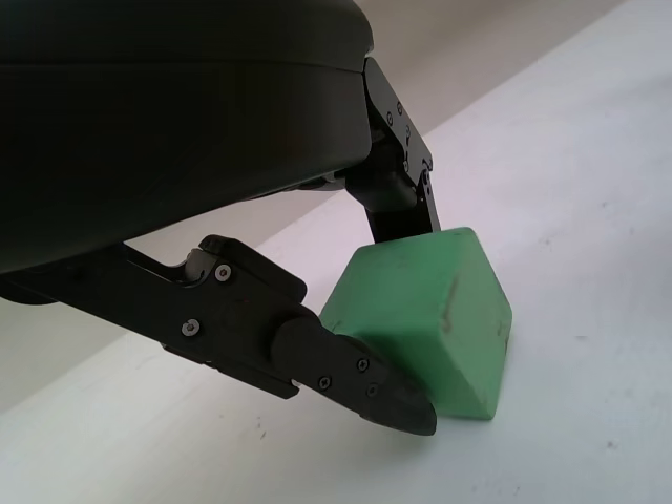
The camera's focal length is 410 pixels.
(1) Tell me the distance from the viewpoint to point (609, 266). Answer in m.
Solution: 0.154 m
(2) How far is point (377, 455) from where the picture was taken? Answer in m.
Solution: 0.146 m
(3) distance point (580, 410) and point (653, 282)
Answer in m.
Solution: 0.054 m
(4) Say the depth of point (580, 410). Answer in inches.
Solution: 4.7 in
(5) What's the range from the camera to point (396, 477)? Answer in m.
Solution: 0.135 m
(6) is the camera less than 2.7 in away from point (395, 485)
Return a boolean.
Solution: False
